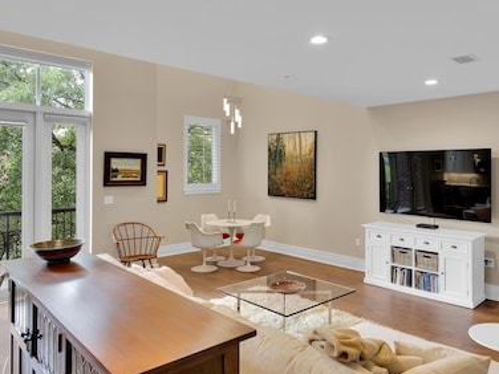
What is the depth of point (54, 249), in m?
2.229
